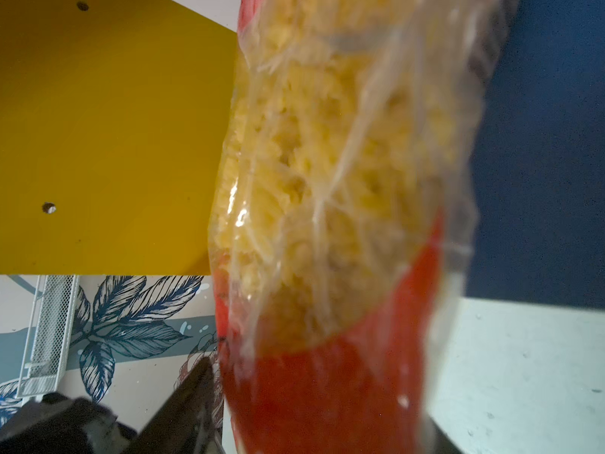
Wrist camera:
1. Find the distance between the spot at (175, 406) and the camera. A rough figure will do.
7 centimeters
2. how far is the spot at (175, 406) from the spot at (552, 407) in real life
A rough figure will do.
22 centimeters
3. Tell me the distance from the viewpoint to the spot at (58, 61). A rough figure will do.
15 centimeters
4. Find the depth of the spot at (39, 18). A rough figure will do.
15 centimeters
5. At what distance from the camera does the spot at (552, 407) appear? A rough figure will do.
16 centimeters
6. The spot at (92, 178) is how far from the camera? A rough figure will do.
15 centimeters
7. Give me the depth of the spot at (51, 54). A rough figure will do.
15 centimeters
8. How much distance lies between the spot at (185, 223) and the spot at (51, 54), point to point? A rough figure will do.
12 centimeters
